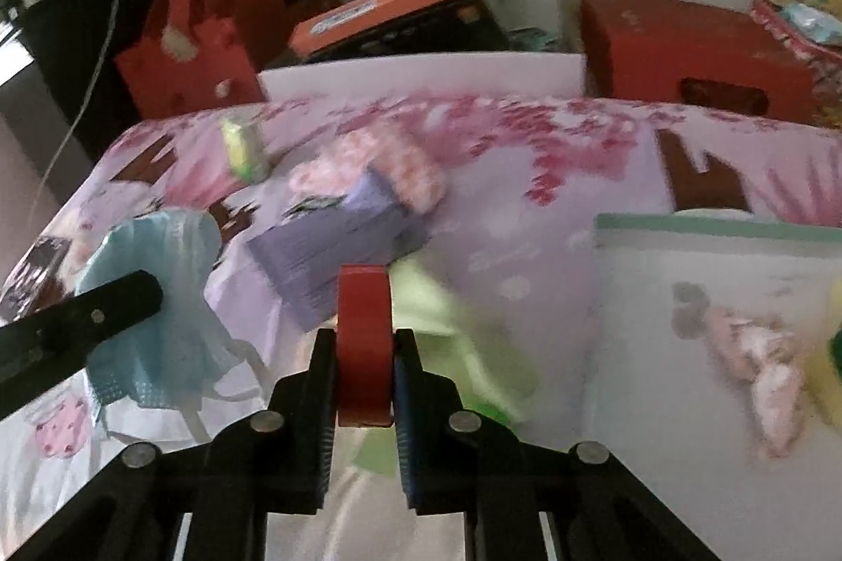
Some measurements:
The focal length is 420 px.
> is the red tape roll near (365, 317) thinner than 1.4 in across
yes
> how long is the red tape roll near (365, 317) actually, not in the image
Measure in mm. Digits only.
48
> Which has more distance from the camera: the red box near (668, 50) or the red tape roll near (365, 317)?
red box
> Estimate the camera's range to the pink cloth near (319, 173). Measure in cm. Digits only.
35.2
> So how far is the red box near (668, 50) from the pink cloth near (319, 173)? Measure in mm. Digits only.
430
